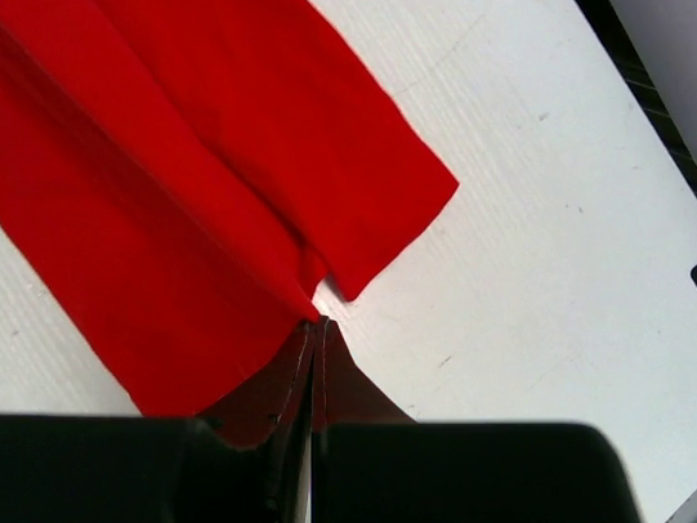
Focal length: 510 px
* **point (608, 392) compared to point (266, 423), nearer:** Point (266, 423).
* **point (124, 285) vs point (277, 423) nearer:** Point (277, 423).
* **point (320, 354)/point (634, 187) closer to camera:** Point (320, 354).
